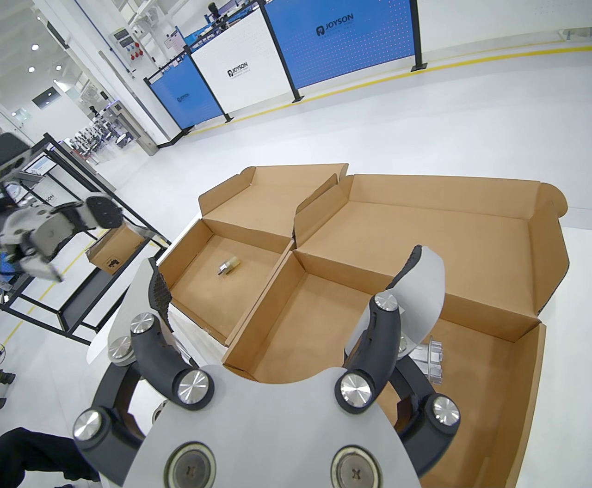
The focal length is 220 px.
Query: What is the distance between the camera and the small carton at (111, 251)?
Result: 4.2ft
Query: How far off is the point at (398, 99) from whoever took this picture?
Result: 6.7ft
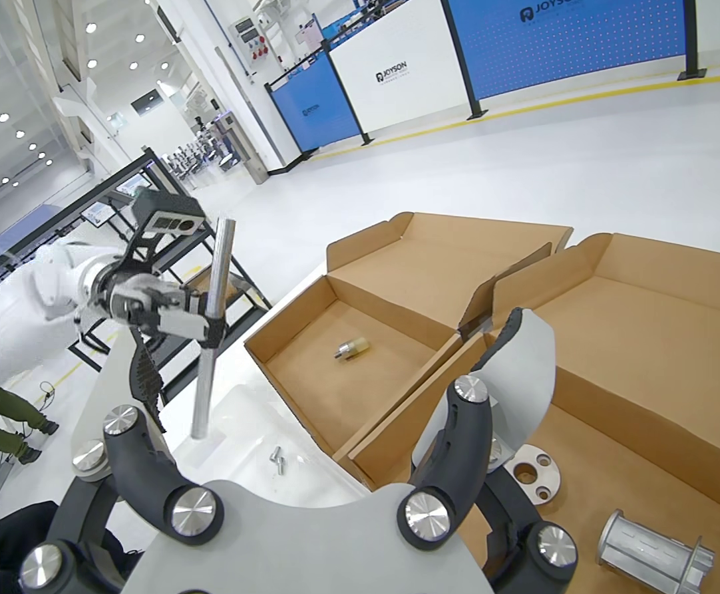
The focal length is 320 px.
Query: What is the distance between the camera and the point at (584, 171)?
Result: 5.5ft
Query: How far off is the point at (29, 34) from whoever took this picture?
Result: 8.2ft
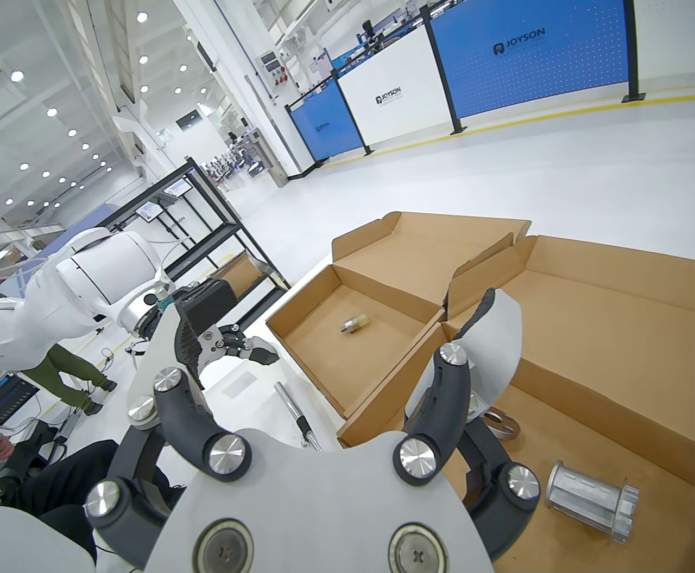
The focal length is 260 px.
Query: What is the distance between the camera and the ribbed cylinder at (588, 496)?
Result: 0.6ft
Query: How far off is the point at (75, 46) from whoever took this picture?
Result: 9.1ft
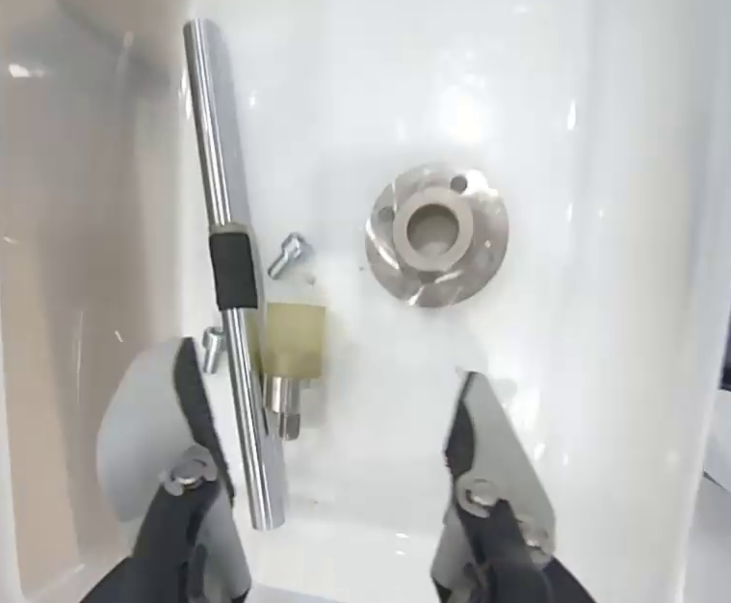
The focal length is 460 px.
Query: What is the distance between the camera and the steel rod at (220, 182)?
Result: 0.7ft
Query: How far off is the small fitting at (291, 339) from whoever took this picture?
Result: 0.6ft
